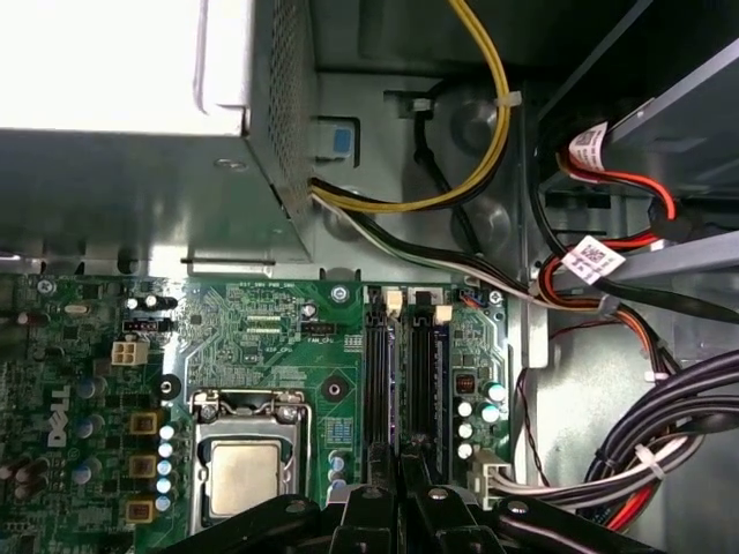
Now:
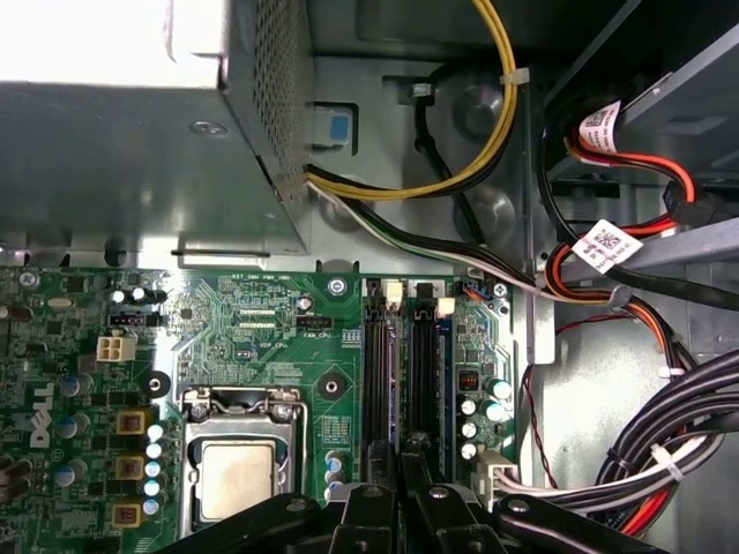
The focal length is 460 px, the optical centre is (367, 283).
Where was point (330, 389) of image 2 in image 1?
[333, 392]
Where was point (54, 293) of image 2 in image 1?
[70, 300]
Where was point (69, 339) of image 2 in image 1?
[85, 344]
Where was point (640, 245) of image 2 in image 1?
[622, 260]
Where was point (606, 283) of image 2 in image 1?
[596, 292]
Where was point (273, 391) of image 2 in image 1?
[278, 394]
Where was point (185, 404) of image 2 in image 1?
[195, 406]
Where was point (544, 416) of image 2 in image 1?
[537, 417]
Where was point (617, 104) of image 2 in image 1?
[604, 125]
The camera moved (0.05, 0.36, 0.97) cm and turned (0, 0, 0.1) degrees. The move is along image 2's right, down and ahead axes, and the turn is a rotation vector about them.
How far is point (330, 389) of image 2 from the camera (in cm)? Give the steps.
Match in image 1: (333, 392)
Lens distortion: small
With the camera's turn undone = (333, 392) rotated by (0, 0, -0.1) degrees = (333, 392)
Shift in x = 333 − 330 = 3 px, too small to triangulate
Depth by eye ≈ 19.8 cm
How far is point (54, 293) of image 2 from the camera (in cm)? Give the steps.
Match in image 1: (70, 300)
Lens distortion: small
With the camera's turn undone = (70, 300) rotated by (0, 0, -0.1) degrees = (70, 301)
Shift in x = 70 − 54 = 16 px
Pixels from centre = 70 − 367 = -297 px
Depth = (focal length × move right − pixels from centre × move ahead) / shift = (460 × 0.05 − (-297) × 0.97) / 16 = (23 − (-288.09)) / 16 = 311.09 / 16 = 19.4 cm
